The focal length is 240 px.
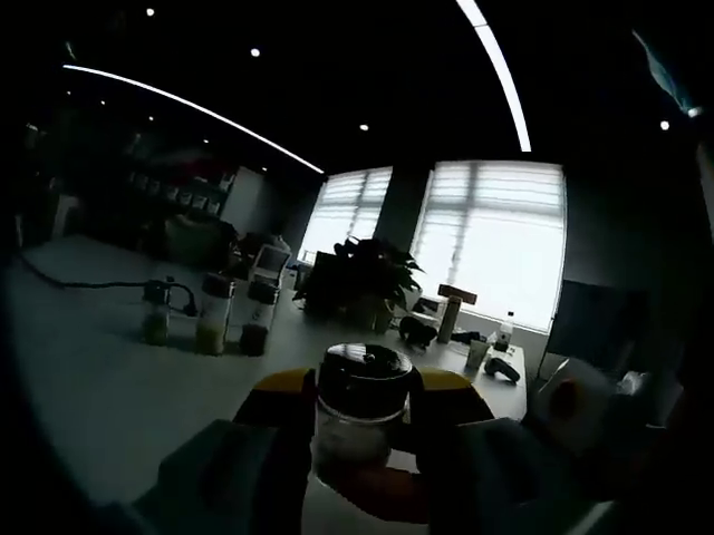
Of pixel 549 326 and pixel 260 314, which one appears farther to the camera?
pixel 549 326

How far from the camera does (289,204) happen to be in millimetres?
5094

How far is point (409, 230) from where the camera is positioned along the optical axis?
110.29 inches

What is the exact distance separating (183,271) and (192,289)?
0.832 ft

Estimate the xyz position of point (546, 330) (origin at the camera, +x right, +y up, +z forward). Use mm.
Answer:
(1620, -570, 1577)

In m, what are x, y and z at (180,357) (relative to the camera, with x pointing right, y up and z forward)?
(-0.257, -0.126, 0.233)

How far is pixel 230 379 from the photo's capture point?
250 millimetres

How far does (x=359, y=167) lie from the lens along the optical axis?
12.178ft

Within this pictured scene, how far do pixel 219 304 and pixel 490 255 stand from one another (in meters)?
2.36

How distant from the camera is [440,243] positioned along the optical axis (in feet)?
8.34

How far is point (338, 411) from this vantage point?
88 millimetres

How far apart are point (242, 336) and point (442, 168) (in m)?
3.01

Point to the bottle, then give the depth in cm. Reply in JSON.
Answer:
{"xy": [359, 429], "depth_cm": 8.6}

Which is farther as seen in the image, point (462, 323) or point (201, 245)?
point (462, 323)

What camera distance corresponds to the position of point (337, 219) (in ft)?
12.69

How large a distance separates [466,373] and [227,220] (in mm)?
5023

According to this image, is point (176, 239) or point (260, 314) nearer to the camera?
point (260, 314)

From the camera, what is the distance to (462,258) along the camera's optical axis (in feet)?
7.64
